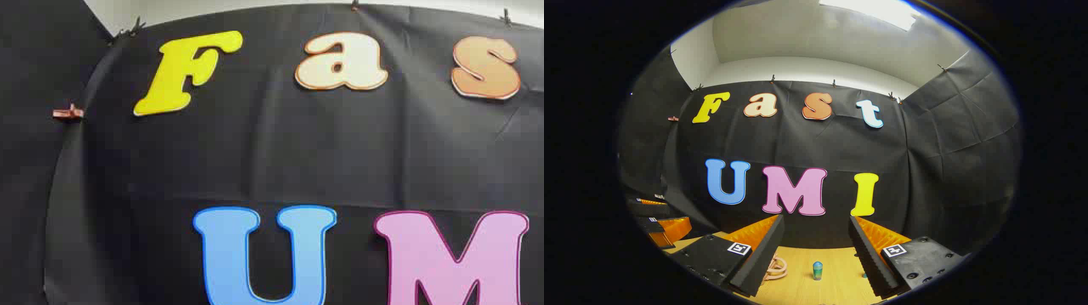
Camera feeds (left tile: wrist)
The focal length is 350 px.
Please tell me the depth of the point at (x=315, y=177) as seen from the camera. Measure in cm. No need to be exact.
The depth of the point at (x=315, y=177) is 72 cm.
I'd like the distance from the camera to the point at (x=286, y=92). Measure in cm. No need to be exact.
The point at (x=286, y=92) is at a depth of 81 cm.
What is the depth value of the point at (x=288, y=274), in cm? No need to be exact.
The camera is separated from the point at (x=288, y=274) by 67 cm.
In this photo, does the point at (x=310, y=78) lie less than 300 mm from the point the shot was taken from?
No.
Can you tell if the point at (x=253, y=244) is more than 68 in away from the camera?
No.
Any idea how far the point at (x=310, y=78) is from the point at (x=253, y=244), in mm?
In the real scene, the point at (x=310, y=78) and the point at (x=253, y=244) are separated by 443 mm, point to point.
